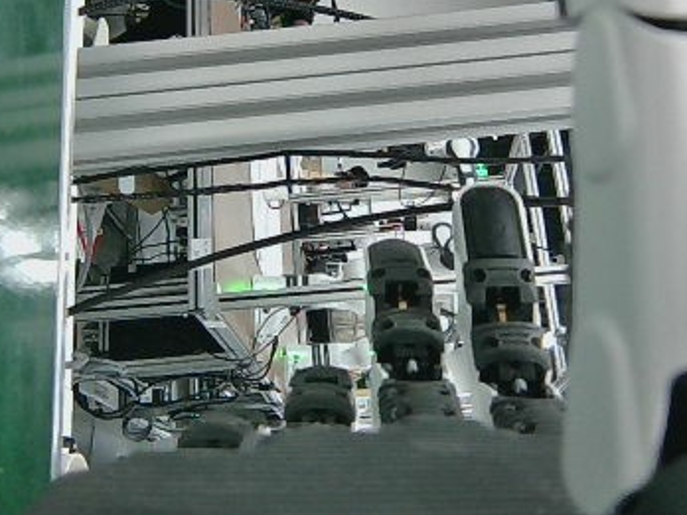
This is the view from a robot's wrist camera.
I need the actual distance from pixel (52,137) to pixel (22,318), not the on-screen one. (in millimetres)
70 millimeters
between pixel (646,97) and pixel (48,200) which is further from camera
Pixel (48,200)
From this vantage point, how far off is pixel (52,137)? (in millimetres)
298 millimeters
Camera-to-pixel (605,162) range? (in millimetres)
82 millimeters
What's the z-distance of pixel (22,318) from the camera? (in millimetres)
258 millimeters
